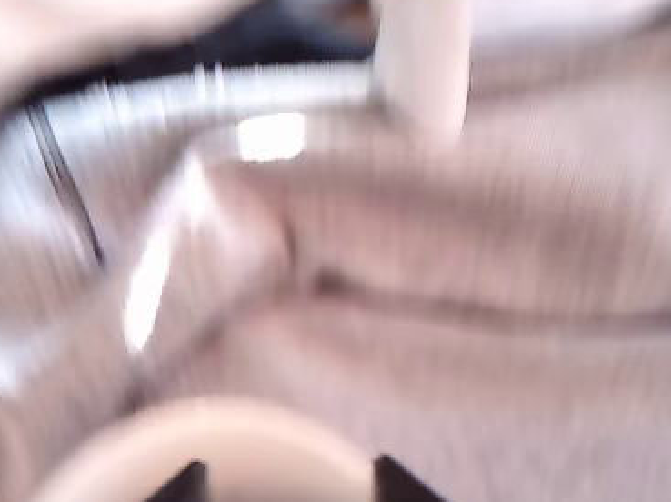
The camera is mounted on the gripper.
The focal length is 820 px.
the depth at the surface at (497, 20)?
a: 7.4 cm
b: 3.8 cm
c: 14.4 cm
d: 28.1 cm
d

Depth of the surface at (126, 66) from the viewer?
a: 29.0 cm
b: 15.0 cm
a

What depth would a depth sensor at the camera report for the surface at (257, 282)?
a: 44.3 cm
b: 17.2 cm
c: 27.6 cm
d: 71.1 cm
c

The surface at (126, 66) is how far from the surface at (497, 20)?
a: 8.6 cm
b: 12.7 cm
b

Need depth of the surface at (319, 206) from the camera.
a: 42.5 cm
b: 28.1 cm
b

what depth is the surface at (508, 257) at
a: 28.0 cm
b: 16.8 cm
a

